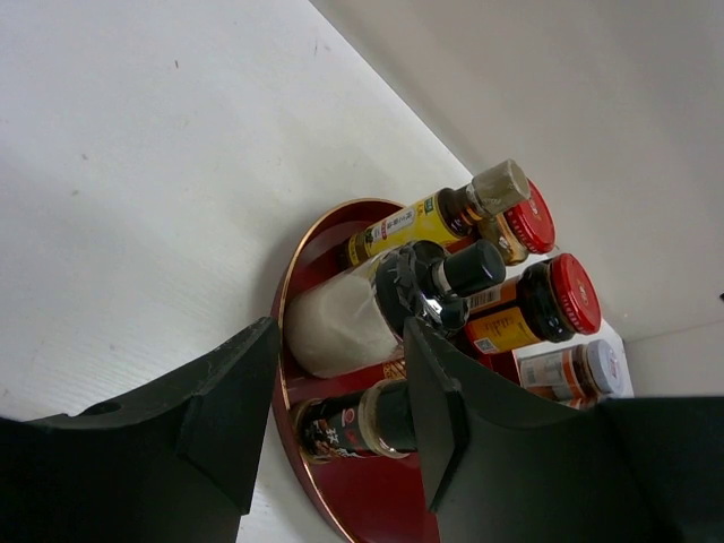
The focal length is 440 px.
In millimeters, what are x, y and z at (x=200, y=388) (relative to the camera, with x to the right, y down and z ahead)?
(-30, 21, 85)

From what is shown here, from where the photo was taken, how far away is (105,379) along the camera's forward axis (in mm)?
217

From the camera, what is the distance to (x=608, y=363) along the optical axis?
46.2 centimetres

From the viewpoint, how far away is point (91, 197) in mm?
242

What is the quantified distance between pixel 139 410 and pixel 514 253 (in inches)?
11.41

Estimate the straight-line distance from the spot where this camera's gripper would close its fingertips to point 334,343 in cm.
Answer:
12.4

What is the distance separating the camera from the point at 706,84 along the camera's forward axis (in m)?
0.49

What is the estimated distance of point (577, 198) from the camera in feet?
2.13

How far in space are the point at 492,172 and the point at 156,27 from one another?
0.851ft

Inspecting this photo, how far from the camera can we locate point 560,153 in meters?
0.60

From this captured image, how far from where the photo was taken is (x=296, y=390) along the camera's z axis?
11.37 inches

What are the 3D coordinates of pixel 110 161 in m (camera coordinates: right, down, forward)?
(-0.143, -0.069, 0.257)

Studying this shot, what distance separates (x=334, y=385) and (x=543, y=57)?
444mm

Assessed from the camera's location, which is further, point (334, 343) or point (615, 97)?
point (615, 97)

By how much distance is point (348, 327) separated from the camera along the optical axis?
0.867 feet

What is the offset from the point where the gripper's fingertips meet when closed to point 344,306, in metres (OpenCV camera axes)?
(-0.001, 0.000, 0.117)

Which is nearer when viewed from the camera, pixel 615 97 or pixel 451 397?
pixel 451 397

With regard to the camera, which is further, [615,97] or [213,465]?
[615,97]

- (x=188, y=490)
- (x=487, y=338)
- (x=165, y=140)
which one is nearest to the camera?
(x=188, y=490)

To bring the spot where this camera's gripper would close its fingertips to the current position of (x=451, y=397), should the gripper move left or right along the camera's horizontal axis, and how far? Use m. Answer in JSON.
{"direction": "right", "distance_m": 0.023}

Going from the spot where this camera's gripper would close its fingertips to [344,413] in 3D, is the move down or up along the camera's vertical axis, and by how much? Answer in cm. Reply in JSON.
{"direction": "down", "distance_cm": 5.7}

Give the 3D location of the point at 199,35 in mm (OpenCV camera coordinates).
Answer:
(-121, -190, 343)

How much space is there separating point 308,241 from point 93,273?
0.14 m

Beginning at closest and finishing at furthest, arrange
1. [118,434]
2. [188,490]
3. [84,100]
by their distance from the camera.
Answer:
[118,434] → [188,490] → [84,100]

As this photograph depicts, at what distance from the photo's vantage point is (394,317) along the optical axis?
0.768 ft

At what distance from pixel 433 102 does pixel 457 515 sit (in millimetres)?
570

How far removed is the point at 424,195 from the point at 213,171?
26.8cm
